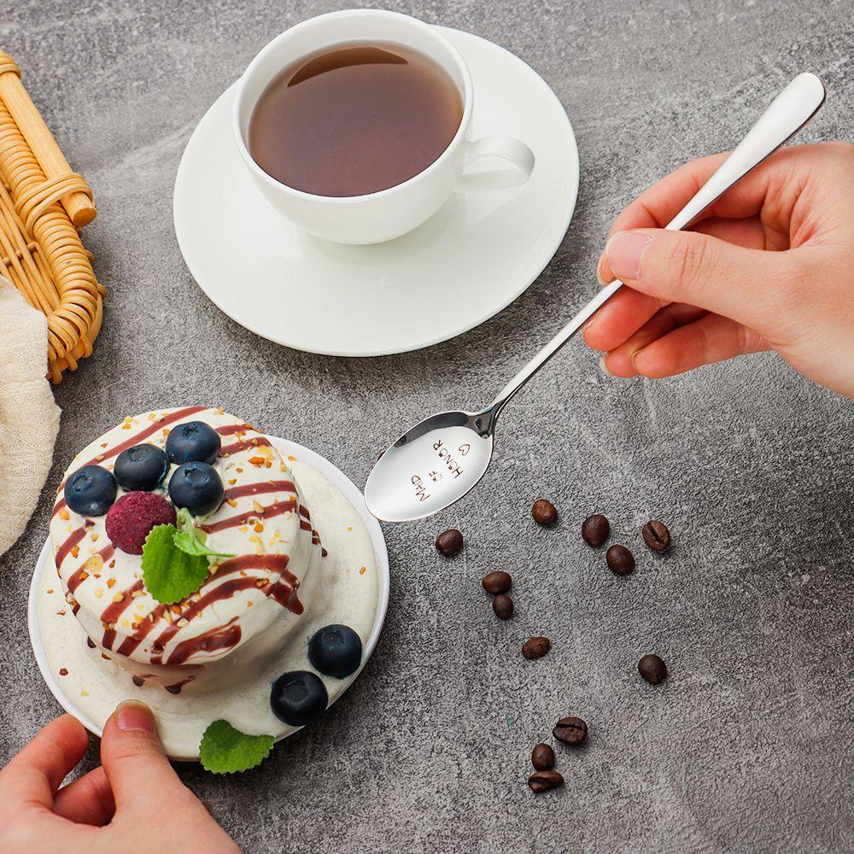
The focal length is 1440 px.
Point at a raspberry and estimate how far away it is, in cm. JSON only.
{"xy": [137, 519], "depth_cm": 44.2}
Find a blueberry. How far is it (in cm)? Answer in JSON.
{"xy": [298, 698], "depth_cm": 47.6}
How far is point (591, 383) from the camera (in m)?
0.547
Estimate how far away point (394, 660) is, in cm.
51.5
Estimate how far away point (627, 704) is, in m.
0.507
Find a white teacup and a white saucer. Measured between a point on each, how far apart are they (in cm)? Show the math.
White teacup: pixel (394, 199), depth: about 49.6 cm
White saucer: pixel (403, 266), depth: about 53.1 cm
Gap across the image: about 1.9 cm
Depth gap = 53.1 - 49.6 = 3.5 cm
Straight-line distance = sqrt(gap across the image^2 + depth gap^2) = sqrt(1.9^2 + 3.5^2) = 4.0 cm
